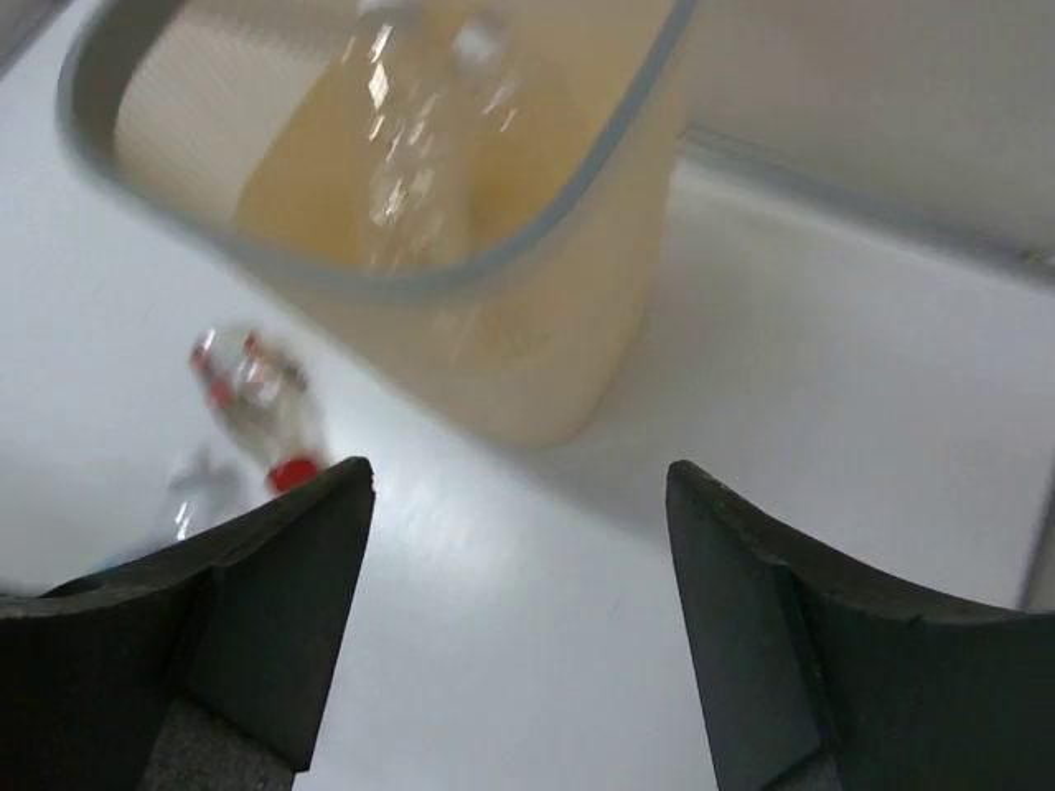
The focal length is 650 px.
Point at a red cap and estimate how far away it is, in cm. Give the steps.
Position in the image: (294, 470)
Edge pixels: (269, 484), (315, 461)
Size in pixels = √((315 − 269)² + (484 − 461)²) = 51 px
Actual size ≈ 3.7 cm
Depth = focal length × actual size / size in pixels = 650 × 3.7 / 51 = 47.2 cm
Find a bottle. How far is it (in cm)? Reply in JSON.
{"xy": [407, 124], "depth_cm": 38.2}
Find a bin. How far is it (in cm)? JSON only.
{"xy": [177, 89], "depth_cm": 31.1}
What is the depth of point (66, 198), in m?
0.65
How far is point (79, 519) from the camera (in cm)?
52.8
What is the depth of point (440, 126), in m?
0.38
